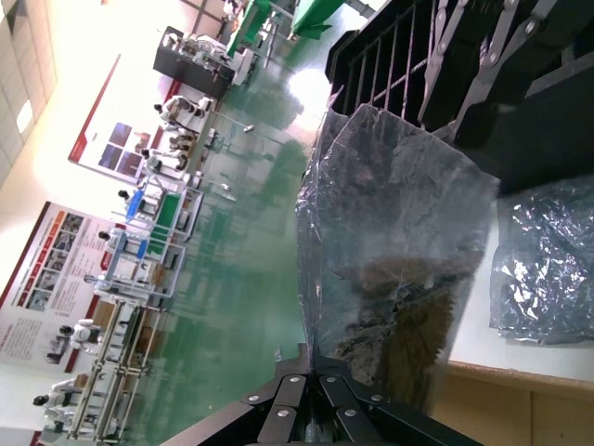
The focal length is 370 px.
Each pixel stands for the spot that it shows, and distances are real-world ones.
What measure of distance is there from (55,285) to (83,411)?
2.178m

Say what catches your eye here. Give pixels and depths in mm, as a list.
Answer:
- crinkled bag (548, 261): 358 mm

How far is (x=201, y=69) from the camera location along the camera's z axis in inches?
268.32

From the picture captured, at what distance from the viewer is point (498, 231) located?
41.9 centimetres

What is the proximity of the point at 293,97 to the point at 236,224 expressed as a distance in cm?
161.4

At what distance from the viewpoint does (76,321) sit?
6414 mm

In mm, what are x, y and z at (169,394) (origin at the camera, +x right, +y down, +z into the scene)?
(-1531, 2115, 4421)

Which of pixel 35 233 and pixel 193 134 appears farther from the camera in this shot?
pixel 35 233

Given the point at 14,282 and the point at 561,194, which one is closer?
the point at 561,194

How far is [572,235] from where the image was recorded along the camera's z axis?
0.348m

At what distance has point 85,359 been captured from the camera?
6.411m

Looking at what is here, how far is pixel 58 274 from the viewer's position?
6.366 metres

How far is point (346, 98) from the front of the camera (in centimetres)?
64.4

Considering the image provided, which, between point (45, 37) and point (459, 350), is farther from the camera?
point (45, 37)

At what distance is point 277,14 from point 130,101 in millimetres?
3372

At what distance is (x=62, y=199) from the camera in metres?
6.532

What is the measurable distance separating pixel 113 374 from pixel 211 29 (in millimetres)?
6599

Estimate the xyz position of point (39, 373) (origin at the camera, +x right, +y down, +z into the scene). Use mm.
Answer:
(-4331, 2574, 6112)
